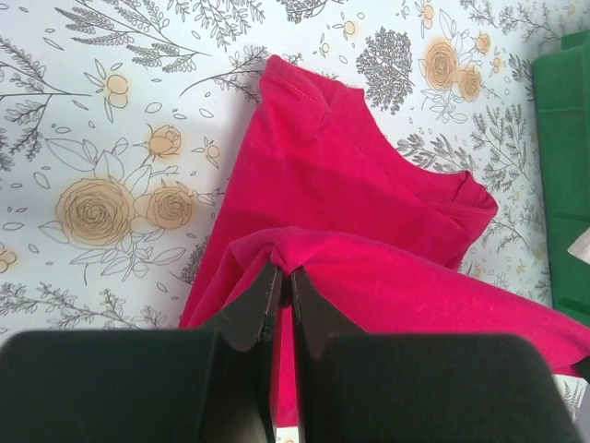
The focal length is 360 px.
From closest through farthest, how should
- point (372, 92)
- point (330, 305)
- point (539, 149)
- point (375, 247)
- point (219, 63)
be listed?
1. point (330, 305)
2. point (375, 247)
3. point (219, 63)
4. point (372, 92)
5. point (539, 149)

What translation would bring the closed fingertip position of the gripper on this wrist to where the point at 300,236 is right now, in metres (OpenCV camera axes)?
(0.007, -0.013, 0.001)

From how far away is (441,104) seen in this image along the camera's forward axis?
0.311 meters

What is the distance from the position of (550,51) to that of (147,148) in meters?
0.410

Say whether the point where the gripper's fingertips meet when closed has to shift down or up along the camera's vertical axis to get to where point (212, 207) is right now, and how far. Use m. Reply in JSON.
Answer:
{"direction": "up", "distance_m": 0.029}

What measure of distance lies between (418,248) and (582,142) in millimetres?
204

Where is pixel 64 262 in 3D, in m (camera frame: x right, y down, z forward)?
(-0.125, 0.021, 0.200)

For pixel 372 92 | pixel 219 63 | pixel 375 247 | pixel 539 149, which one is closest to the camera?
pixel 375 247

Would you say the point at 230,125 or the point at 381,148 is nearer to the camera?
the point at 230,125

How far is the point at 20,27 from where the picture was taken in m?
0.174

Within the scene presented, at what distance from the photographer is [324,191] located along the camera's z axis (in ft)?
0.838

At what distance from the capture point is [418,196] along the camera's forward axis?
30.2 centimetres

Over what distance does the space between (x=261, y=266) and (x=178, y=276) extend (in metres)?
0.112

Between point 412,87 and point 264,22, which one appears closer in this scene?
point 264,22

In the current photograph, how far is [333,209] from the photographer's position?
10.28 inches

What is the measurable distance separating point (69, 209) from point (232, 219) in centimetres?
9.0

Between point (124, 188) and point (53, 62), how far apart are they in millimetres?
72

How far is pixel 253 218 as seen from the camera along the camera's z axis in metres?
0.230

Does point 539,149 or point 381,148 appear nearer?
point 381,148

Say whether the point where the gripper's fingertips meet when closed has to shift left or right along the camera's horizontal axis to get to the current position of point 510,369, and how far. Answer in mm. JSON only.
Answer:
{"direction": "right", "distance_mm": 21}

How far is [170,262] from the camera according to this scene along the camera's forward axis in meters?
0.227

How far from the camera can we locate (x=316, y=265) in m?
0.165

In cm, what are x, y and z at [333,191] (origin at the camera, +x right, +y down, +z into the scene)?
(3.2, -2.4, 25.9)

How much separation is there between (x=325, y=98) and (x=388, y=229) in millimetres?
112

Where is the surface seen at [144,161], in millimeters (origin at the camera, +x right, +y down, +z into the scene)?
(-84, -37, 210)

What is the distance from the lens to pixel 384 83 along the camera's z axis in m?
0.280

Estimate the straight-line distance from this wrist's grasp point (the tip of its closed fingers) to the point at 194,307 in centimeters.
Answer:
9.6
